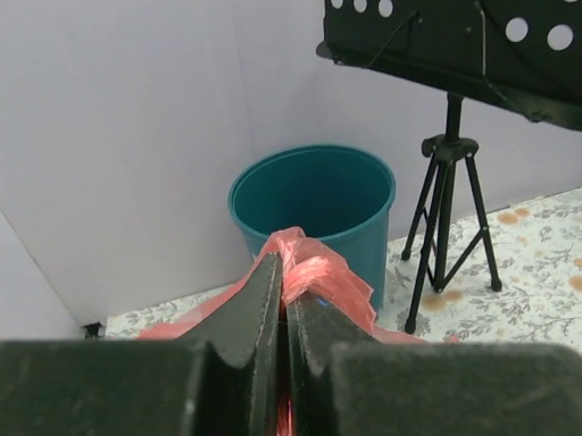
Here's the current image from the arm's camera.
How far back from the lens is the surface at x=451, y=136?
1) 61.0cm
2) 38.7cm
1
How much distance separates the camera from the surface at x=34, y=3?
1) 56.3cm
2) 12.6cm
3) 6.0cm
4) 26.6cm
1
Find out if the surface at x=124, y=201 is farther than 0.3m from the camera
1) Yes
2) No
1
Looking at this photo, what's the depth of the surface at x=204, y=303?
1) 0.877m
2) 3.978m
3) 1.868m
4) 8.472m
1
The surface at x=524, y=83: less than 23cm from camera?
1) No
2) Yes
1
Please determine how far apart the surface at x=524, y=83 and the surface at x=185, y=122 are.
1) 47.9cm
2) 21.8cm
1
